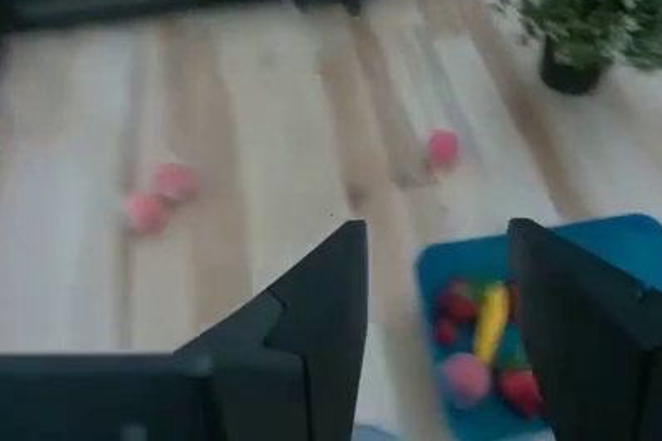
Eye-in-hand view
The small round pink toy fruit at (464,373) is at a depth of 35.6 centimeters.
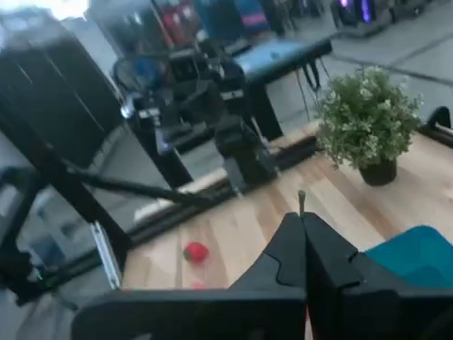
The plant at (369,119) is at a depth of 47.5 centimeters.
